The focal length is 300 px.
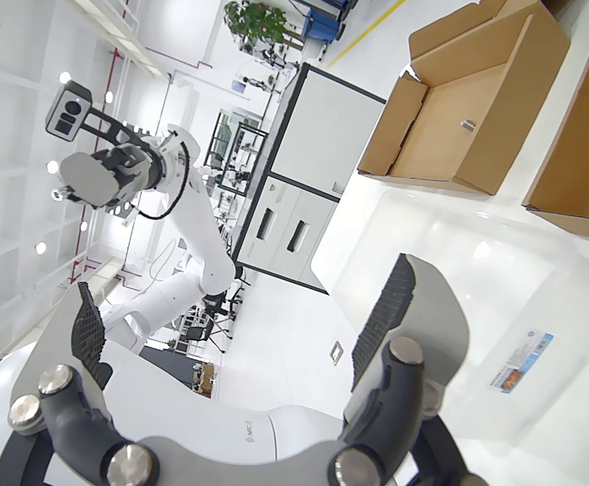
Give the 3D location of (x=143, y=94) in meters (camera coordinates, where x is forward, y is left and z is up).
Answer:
(5.204, 2.738, 2.680)

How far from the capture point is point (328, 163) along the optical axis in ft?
3.738

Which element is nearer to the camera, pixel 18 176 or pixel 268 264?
pixel 268 264

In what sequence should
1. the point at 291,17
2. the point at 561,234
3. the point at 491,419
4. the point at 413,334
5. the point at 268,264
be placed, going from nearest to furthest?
the point at 413,334, the point at 491,419, the point at 561,234, the point at 268,264, the point at 291,17

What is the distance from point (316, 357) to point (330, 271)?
5.266 feet

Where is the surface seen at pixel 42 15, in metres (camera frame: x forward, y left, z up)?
(3.218, 3.022, 2.788)

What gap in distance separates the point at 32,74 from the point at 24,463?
16.656ft

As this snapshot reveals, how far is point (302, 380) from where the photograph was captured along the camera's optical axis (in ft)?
7.465

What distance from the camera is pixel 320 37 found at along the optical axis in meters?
4.425

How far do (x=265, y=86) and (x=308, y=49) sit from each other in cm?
93.3

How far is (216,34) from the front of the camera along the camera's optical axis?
510.5 cm

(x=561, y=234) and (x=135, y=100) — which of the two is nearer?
(x=561, y=234)

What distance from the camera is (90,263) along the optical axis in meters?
5.664

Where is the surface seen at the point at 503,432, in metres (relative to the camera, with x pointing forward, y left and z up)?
(0.287, -0.200, -0.180)

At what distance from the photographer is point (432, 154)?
59.0 cm

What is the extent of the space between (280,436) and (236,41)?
19.611 ft

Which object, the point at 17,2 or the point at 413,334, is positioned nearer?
the point at 413,334

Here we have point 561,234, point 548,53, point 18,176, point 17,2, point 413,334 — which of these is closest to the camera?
point 413,334

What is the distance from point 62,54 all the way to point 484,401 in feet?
18.060

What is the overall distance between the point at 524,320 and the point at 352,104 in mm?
1005

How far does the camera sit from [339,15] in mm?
4372

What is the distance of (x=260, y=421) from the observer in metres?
0.439

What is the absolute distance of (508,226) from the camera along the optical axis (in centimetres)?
38.8
